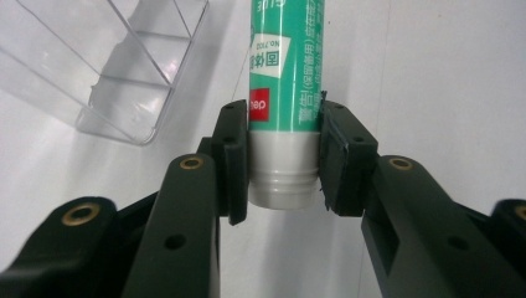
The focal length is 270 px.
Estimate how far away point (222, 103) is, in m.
0.175
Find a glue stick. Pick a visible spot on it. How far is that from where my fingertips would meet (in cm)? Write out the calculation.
Where the fingertips would meet: pixel (275, 137), depth ≈ 10.8 cm
Glue stick: pixel (287, 20), depth ≈ 7.5 cm
Forward = object depth − fingertip depth = 7.5 − 10.8 = -3.3 cm
Right of the fingertips ≈ 0.2 cm
Down from the fingertips ≈ -3.1 cm
Total distance = √(forward² + right² + down²) = √((-3.3)² + 0.2² + (-3.1)²) = 4.5 cm
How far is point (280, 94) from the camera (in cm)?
7.8
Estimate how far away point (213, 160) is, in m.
0.067
